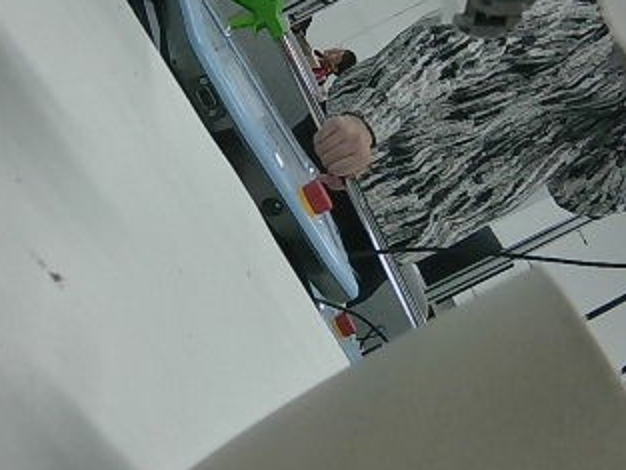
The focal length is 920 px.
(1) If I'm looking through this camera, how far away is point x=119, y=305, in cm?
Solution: 27.6
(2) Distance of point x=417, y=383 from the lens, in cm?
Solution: 16.5
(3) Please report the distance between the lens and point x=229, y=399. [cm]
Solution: 34.4
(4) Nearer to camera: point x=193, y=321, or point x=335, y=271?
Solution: point x=193, y=321
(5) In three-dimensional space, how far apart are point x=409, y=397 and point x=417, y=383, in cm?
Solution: 0.3
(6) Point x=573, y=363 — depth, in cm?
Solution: 15.3
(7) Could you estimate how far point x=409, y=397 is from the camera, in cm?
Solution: 16.4
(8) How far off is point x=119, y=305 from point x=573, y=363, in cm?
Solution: 15.9
